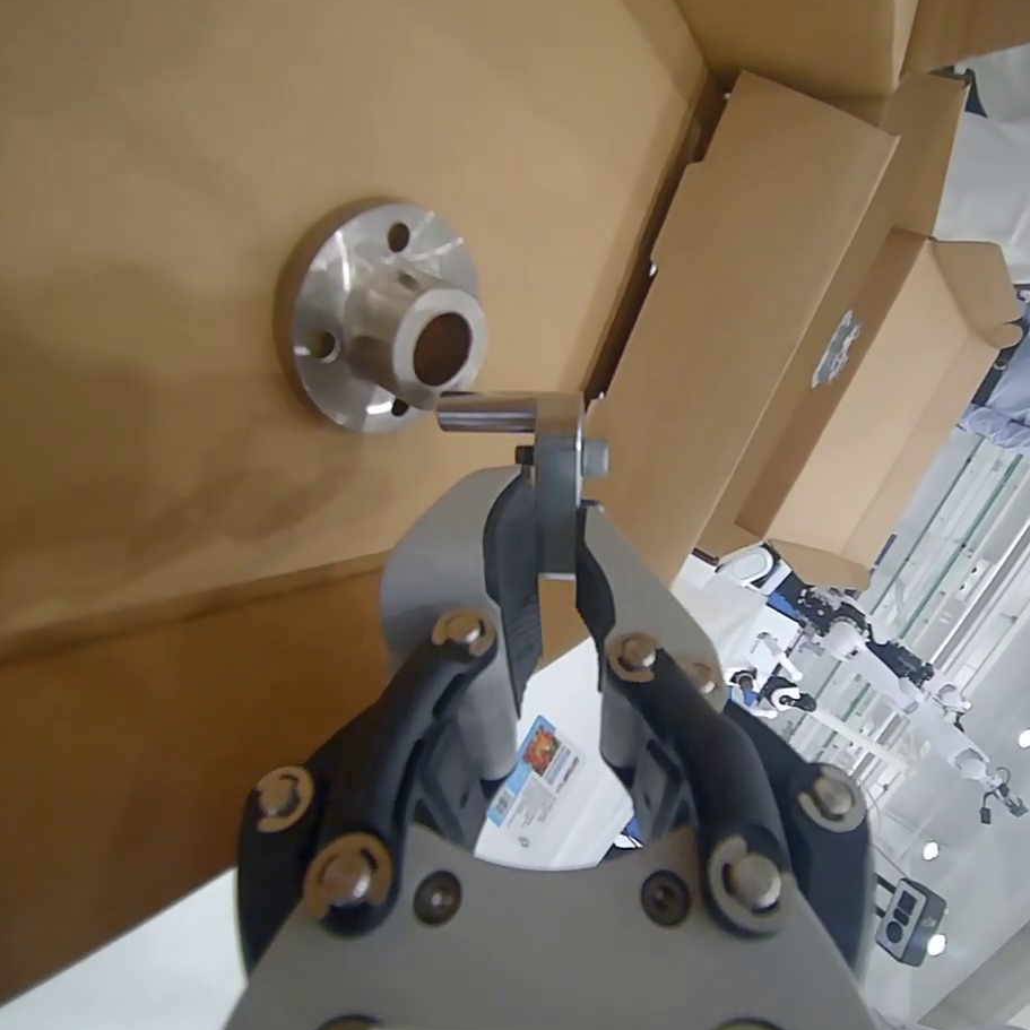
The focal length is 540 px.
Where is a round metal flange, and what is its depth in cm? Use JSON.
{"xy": [388, 329], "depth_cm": 11.8}
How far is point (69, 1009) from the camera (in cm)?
16.7
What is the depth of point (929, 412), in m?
0.625
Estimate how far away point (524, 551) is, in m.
0.122
